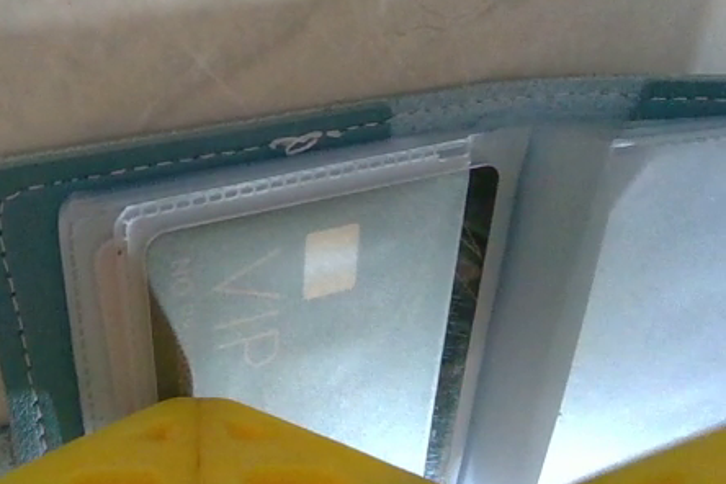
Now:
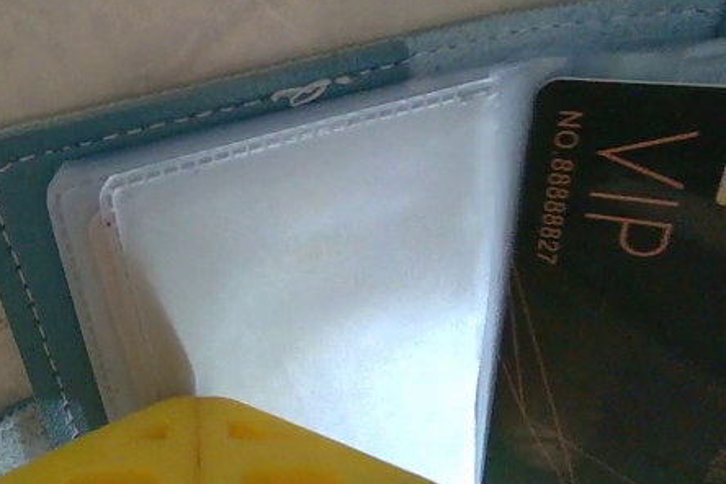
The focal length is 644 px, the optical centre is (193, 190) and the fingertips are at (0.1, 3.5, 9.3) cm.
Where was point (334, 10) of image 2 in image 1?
[282, 88]
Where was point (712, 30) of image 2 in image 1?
[629, 111]
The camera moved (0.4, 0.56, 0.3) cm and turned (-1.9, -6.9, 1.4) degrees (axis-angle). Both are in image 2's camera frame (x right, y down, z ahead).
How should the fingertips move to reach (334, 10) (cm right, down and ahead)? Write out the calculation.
In image 1: (282, 88)
Lens distortion: small
With the camera's turn undone = (282, 88) rotated by (1.9, 6.9, -1.4) degrees = (361, 60)
Shift in y = 60 - 10 = 50 px
Pixels from centre = 60 - 190 = -130 px
Depth = (focal length * move down - pixels from centre * move ahead) / shift = (644 * 0.56 - (-130) * 0.3) / 50 = (360.64 - (-39)) / 50 = 399.64 / 50 = 8.0 cm
Right of the camera = (x - centre x) * depth / focal length = (334 - 193) * 8.0 / 644 = 1.8 cm
Down from the camera = (y - centre y) * depth / focal length = (10 - 190) * 8.0 / 644 = -2.2 cm
Offset = (right, down, depth) - fingertips = (1.8, -2.2, 8.0) - (0.1, 3.5, 9.3) = (1.7, -5.7, -1.3) cm
Between the fingers? no
